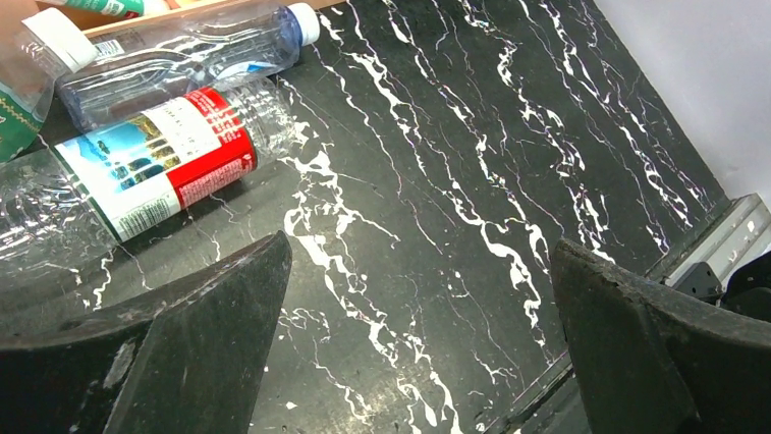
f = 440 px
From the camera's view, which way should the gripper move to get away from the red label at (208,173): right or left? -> Right.
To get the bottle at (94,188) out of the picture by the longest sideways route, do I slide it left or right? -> Right.
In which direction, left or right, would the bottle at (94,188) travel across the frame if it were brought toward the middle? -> Right.
